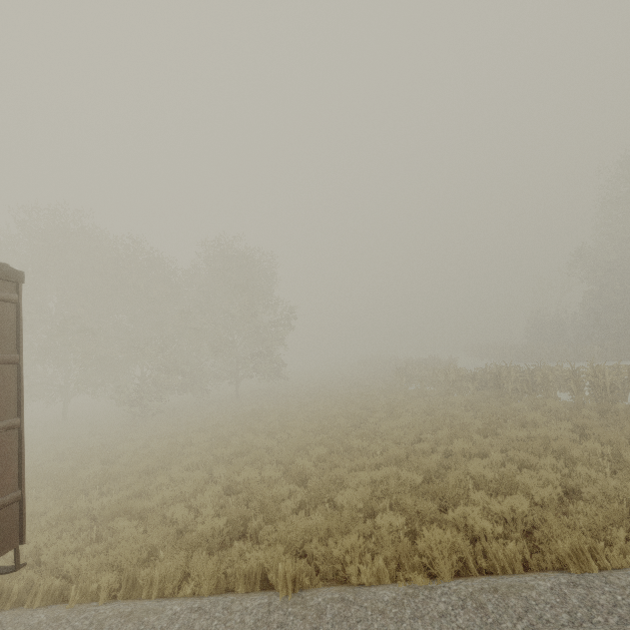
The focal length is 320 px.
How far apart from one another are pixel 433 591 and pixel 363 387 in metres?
22.0

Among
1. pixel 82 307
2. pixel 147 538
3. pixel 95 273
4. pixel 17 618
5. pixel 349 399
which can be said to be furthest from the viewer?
pixel 95 273

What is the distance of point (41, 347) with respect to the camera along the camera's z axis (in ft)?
71.7

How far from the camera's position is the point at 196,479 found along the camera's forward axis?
9.30m

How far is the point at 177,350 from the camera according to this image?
87.7 ft

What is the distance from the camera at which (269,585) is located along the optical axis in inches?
213

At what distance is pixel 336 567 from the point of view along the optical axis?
16.5 feet

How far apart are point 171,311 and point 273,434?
16.1 metres

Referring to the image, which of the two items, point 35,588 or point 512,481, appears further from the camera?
point 512,481

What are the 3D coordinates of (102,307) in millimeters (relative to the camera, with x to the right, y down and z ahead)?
(-15763, -545, 23645)

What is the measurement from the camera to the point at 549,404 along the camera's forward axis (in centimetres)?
1308

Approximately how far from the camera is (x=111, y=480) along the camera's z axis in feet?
34.9

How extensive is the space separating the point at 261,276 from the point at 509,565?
2640 centimetres

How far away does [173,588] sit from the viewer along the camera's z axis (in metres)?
5.30

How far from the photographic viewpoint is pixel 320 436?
1308 cm

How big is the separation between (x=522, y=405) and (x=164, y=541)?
14.5 metres

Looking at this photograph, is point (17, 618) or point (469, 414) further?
point (469, 414)

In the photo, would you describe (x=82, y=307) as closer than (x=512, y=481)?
No

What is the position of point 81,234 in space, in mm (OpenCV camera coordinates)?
(-17763, -6098, 24270)

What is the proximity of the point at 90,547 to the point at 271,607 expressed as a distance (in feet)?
17.5

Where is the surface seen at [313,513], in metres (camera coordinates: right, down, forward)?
(-0.05, 4.38, 7.00)

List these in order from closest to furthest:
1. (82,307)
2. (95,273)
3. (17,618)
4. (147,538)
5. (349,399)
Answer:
(17,618) < (147,538) < (349,399) < (82,307) < (95,273)
